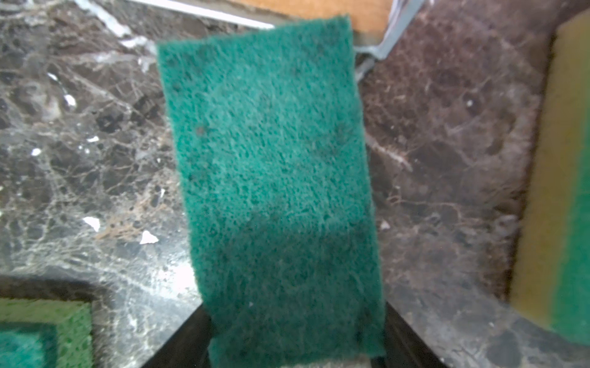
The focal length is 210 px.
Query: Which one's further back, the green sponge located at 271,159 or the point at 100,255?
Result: Farther: the point at 100,255
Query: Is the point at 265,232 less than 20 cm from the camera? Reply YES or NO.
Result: YES
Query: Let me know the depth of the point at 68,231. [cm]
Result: Estimated at 10.1 cm.
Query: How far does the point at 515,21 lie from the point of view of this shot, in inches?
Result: 3.5 in or so.
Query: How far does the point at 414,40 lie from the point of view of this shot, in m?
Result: It's 0.091 m away.
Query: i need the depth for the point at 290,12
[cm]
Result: Around 8.2 cm.
